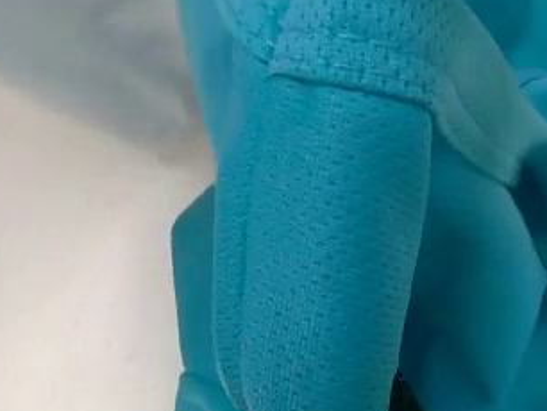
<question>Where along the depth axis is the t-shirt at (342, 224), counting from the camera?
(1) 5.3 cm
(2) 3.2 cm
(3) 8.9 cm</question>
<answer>3</answer>
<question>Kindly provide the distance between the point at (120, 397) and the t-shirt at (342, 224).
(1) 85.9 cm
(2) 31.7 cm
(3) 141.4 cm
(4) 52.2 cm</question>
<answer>2</answer>
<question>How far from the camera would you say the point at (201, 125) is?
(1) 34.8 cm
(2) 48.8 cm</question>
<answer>1</answer>
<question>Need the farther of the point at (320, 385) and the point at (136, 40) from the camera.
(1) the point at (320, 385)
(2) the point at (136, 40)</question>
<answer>2</answer>
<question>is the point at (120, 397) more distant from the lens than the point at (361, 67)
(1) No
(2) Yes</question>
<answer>2</answer>
